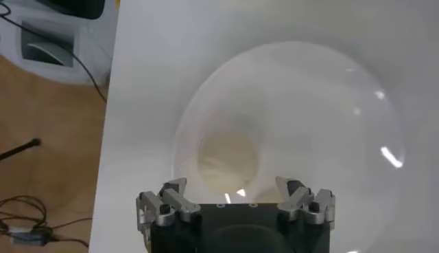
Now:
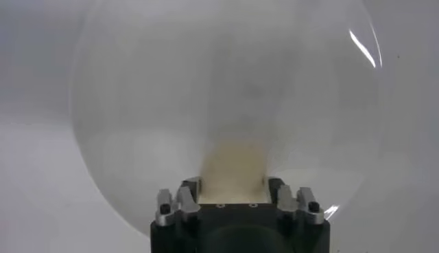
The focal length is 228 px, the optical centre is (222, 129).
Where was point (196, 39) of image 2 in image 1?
[259, 112]
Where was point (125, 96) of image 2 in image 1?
[205, 151]
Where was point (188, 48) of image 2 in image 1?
[253, 118]
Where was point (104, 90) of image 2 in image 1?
[191, 146]
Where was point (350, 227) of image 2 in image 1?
out of view
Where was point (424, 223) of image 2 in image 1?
out of view
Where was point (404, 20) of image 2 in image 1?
[420, 102]
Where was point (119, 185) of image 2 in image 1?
hidden
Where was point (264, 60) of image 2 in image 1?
[308, 130]
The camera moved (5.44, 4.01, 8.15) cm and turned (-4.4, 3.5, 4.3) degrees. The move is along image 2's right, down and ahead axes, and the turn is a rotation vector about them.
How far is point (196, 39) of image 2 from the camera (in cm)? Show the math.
In image 1: (259, 112)
Lens distortion: small
Without the rotation = (259, 112) rotated by (4.4, -3.5, -4.3) degrees = (243, 92)
Shift in y = 92 - 39 = 53 px
Pixels from centre = 92 - 129 = -37 px
Depth = (focal length × move down - pixels from centre × move ahead) / shift = (228 × 4.01 - (-37) × 8.15) / 53 = (914.28 - (-301.55)) / 53 = 1215.83 / 53 = 22.9 cm
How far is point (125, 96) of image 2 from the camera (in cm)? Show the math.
In image 1: (205, 151)
Lens distortion: small
Without the rotation = (205, 151) rotated by (4.4, -3.5, -4.3) degrees = (192, 135)
Shift in x = 192 - 125 = 67 px
Pixels from centre = 192 - 222 = -30 px
Depth = (focal length × move right - pixels from centre × move ahead) / shift = (228 × 5.44 - (-30) × 8.15) / 67 = (1240.32 - (-244.5)) / 67 = 1484.82 / 67 = 22.2 cm
